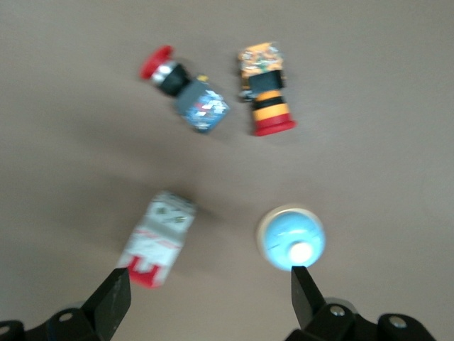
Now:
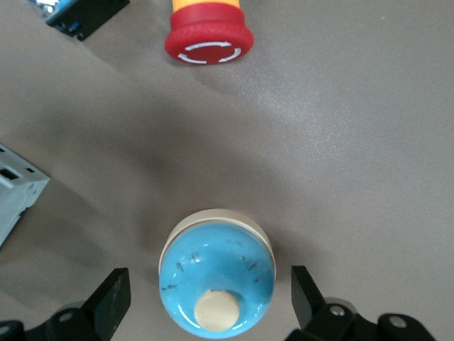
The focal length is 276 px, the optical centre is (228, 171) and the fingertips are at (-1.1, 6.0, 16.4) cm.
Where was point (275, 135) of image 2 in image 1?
[312, 162]
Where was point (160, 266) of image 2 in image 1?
[262, 237]
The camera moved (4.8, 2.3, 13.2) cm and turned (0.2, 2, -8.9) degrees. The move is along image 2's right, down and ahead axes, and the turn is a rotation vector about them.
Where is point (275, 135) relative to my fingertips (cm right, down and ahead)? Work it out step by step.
Match in image 1: (312, 162)
Lens distortion: small
With the camera's turn undone = (312, 162) rotated by (-0.2, -2, 8.9) degrees = (302, 175)
Shift in y = 175 - 135 = 40 px
Pixels from centre = 175 - 171 = 4 px
Depth = (focal length * move down - pixels from centre * move ahead) / shift = (276 * 2.3 - 4 * 13.2) / 40 = (634.8 - 52.8) / 40 = 582 / 40 = 14.6 cm
Right of the camera = (x - centre x) * depth / focal length = (275 - 228) * 14.6 / 276 = 2.5 cm
Down from the camera = (y - centre y) * depth / focal length = (135 - 171) * 14.6 / 276 = -1.9 cm
Offset = (right, down, depth) - fingertips = (2.5, -1.9, 14.6) - (-1.1, 6.0, 16.4) = (3.6, -7.9, -1.8) cm
Between the fingers? no
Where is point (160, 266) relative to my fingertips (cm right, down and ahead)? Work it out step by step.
Match in image 1: (262, 237)
Lens distortion: small
With the camera's turn undone = (262, 237) rotated by (-0.2, -2, 8.9) degrees = (242, 242)
Shift in x = 242 - 160 = 82 px
Pixels from centre = 242 - 228 = 14 px
Depth = (focal length * move right - pixels from centre * move ahead) / shift = (276 * 4.8 - 14 * 13.2) / 82 = (1324.8 - 184.8) / 82 = 1140 / 82 = 13.9 cm
Right of the camera = (x - centre x) * depth / focal length = (160 - 228) * 13.9 / 276 = -3.4 cm
Down from the camera = (y - centre y) * depth / focal length = (266 - 171) * 13.9 / 276 = 4.8 cm
Offset = (right, down, depth) - fingertips = (-3.4, 4.8, 13.9) - (-1.1, 6.0, 16.4) = (-2.3, -1.2, -2.5) cm
Between the fingers? maybe
